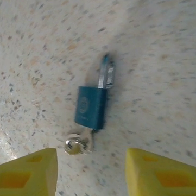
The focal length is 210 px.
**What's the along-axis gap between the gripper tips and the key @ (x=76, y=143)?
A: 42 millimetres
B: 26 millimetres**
A

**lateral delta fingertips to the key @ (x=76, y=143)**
9 millimetres to the left.

